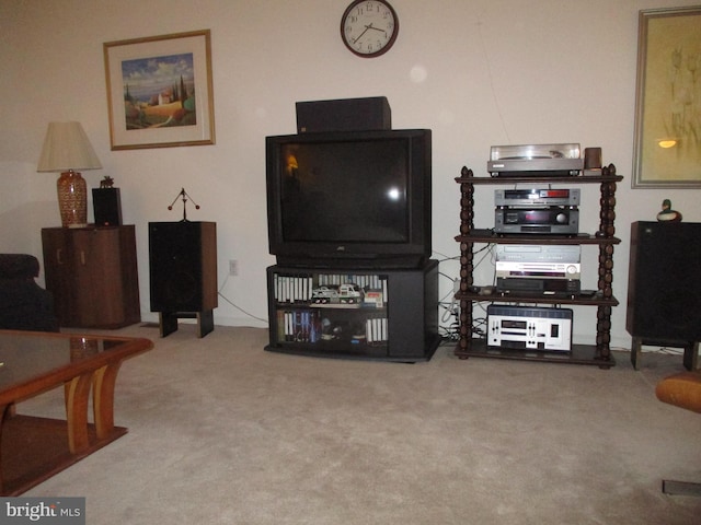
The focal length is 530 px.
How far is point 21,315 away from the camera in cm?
267

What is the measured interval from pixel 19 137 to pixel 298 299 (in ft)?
9.25

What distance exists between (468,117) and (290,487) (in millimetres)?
2418

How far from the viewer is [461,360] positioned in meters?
2.90

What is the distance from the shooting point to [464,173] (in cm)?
286

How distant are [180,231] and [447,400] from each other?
2.02m

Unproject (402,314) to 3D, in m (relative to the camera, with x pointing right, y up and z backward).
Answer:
(0.28, -0.28, -2.87)

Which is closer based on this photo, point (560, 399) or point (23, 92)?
point (560, 399)

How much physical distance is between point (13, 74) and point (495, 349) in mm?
4122

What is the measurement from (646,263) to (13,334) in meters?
2.91

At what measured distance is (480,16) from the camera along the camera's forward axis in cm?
314

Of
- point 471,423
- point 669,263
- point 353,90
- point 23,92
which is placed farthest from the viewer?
point 23,92

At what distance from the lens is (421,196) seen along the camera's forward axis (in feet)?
9.32

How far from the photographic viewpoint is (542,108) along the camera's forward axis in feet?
10.2

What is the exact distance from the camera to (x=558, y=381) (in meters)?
2.54

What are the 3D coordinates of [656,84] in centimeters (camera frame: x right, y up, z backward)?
(169, 98, -291)

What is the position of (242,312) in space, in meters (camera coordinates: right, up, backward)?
(-0.78, -0.36, -3.79)

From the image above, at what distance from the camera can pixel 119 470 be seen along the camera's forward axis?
5.70 feet

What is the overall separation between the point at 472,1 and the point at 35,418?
3.12 meters

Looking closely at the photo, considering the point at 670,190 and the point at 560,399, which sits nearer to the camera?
the point at 560,399

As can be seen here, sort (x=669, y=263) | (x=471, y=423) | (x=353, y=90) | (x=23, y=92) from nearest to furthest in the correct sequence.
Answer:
(x=471, y=423) < (x=669, y=263) < (x=353, y=90) < (x=23, y=92)

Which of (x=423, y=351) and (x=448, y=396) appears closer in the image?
(x=448, y=396)

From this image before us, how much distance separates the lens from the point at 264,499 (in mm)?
1549
